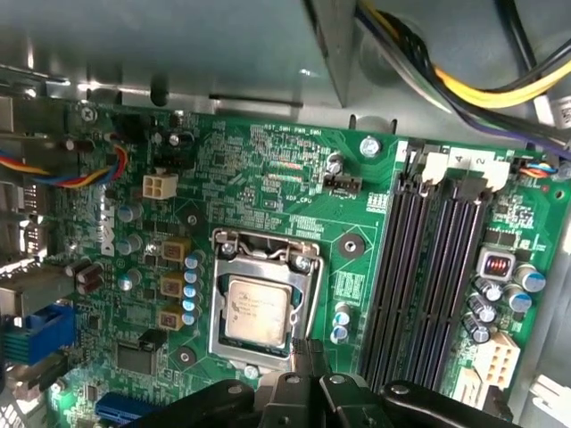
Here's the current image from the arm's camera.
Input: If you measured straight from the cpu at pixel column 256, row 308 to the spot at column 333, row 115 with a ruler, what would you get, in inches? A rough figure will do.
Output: 4 inches
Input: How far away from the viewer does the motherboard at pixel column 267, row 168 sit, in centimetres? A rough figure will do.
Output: 16 centimetres
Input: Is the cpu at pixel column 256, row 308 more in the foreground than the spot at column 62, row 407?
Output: Yes
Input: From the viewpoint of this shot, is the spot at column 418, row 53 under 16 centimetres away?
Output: Yes
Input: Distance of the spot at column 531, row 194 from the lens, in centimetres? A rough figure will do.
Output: 14 centimetres
